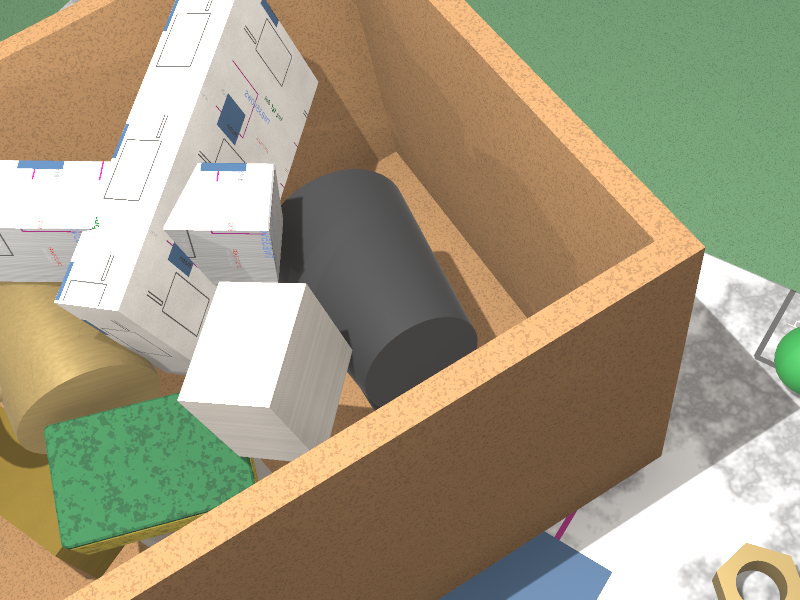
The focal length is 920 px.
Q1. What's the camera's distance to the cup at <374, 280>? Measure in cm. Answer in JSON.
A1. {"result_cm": 43.5}

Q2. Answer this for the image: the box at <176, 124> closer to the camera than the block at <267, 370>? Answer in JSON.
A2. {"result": false}

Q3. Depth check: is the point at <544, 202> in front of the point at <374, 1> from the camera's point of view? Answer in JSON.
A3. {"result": true}

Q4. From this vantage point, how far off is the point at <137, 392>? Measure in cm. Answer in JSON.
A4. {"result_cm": 46.9}

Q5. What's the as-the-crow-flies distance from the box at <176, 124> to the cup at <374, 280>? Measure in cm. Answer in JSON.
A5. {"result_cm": 11.6}

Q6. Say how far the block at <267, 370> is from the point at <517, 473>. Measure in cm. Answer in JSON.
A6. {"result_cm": 13.0}

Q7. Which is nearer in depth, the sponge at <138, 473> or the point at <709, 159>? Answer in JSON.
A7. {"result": "sponge at <138, 473>"}

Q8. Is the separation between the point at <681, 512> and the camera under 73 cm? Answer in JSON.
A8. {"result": true}

